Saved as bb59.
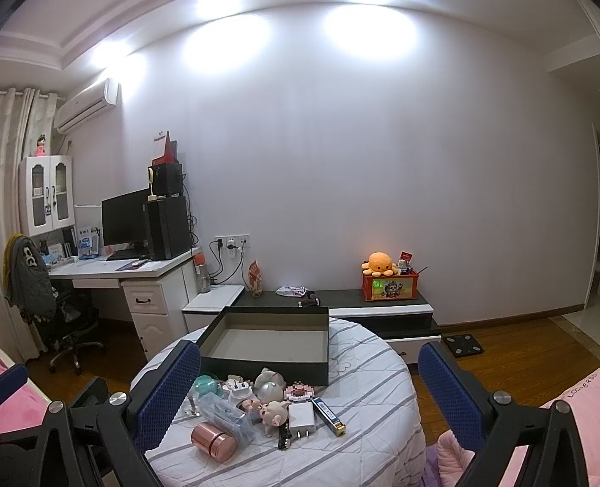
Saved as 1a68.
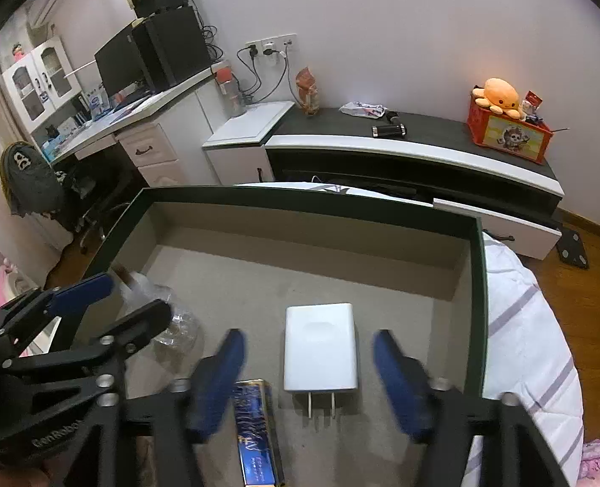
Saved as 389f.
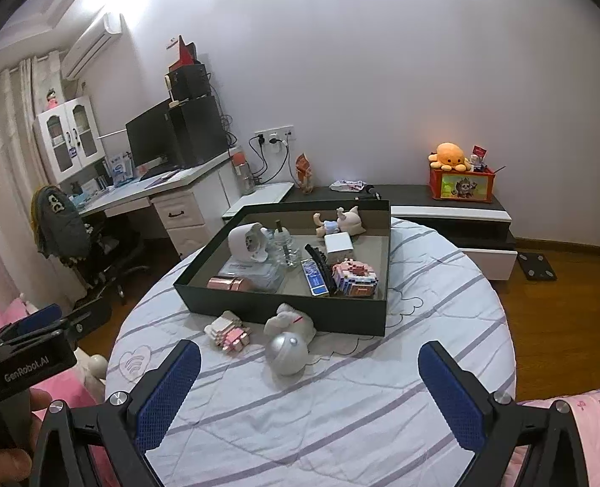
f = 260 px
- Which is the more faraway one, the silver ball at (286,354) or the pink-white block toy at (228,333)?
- the pink-white block toy
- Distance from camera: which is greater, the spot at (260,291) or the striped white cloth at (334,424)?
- the spot at (260,291)
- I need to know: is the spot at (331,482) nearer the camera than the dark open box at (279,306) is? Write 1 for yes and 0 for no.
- 1
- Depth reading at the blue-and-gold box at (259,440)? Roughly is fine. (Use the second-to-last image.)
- 0.1 m
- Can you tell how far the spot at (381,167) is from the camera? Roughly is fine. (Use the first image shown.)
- 1.6 m
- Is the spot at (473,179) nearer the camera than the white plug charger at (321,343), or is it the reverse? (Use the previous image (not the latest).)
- the white plug charger at (321,343)
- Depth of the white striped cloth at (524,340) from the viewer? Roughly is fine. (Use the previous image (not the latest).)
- 0.1 m
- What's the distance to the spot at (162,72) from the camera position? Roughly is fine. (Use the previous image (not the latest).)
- 0.8 m
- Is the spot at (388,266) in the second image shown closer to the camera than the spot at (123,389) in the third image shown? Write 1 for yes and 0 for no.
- 1
